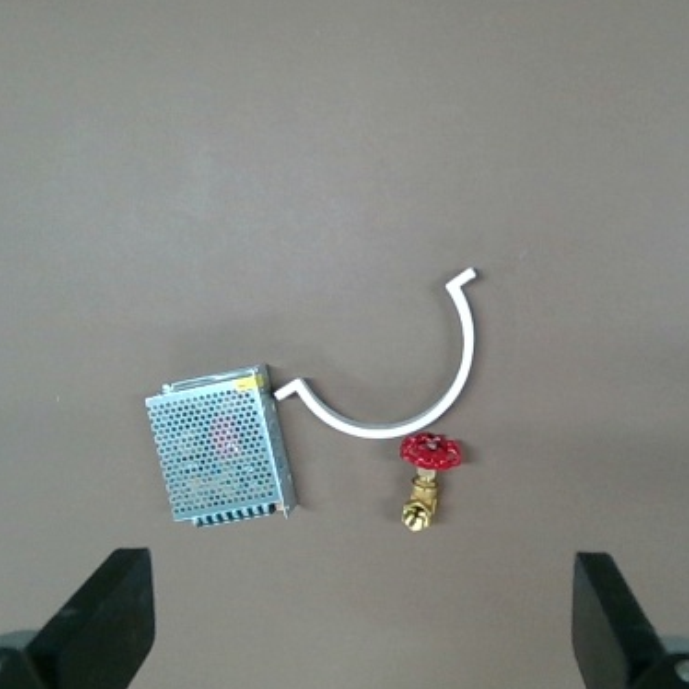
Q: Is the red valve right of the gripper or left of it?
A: Right
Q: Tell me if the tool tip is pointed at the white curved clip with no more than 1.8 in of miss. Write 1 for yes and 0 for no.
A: 0
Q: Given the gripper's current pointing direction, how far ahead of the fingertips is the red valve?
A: Roughly 16.4 in
